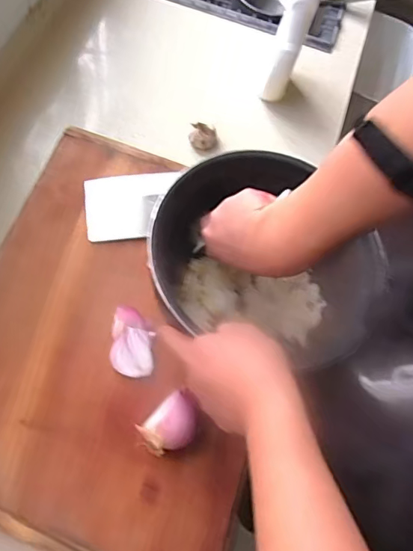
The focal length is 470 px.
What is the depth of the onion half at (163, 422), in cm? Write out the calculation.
Edges: (194, 402), (149, 448)
Physical size ≈ 7.0 cm
Apparent size = sqrt((194 - 149)^2 + (448 - 402)^2) = 64 px
Distance = focal length * physical size / apparent size = 470 * 7.0 / 64 = 51.4 cm
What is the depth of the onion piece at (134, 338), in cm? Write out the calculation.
Edges: (133, 309), (131, 379)
Physical size ≈ 8.3 cm
Apparent size = sqrt((133 - 131)^2 + (379 - 309)^2) = 70 px
Distance = focal length * physical size / apparent size = 470 * 8.3 / 70 = 55.7 cm
